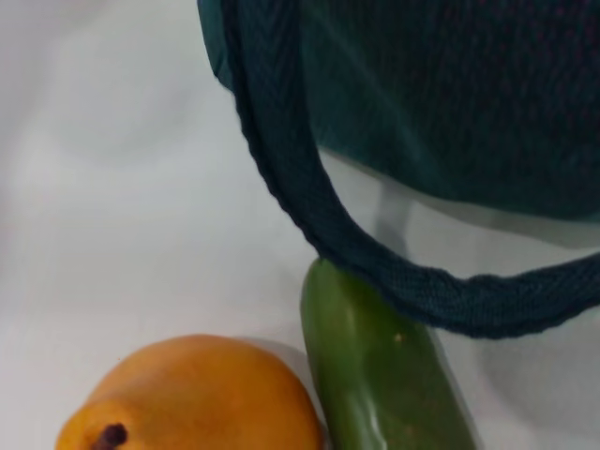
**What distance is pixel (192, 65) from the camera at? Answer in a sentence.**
Relative to the camera, pixel (192, 65) sits at a depth of 28.3cm.

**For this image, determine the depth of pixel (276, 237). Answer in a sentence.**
The camera is separated from pixel (276, 237) by 24.8cm.

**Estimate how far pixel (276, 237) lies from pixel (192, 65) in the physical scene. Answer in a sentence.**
The direct distance between pixel (192, 65) and pixel (276, 237) works out to 10.1cm.

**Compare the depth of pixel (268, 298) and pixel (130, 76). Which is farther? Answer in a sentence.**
Of pixel (268, 298) and pixel (130, 76), the more remote from the camera is pixel (130, 76).

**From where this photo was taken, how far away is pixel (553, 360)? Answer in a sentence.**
The depth of pixel (553, 360) is 21.6cm.

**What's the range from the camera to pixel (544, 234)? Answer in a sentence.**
The camera sees pixel (544, 234) at a depth of 23.6cm.

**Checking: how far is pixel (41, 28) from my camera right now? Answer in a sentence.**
The camera is separated from pixel (41, 28) by 30.4cm.

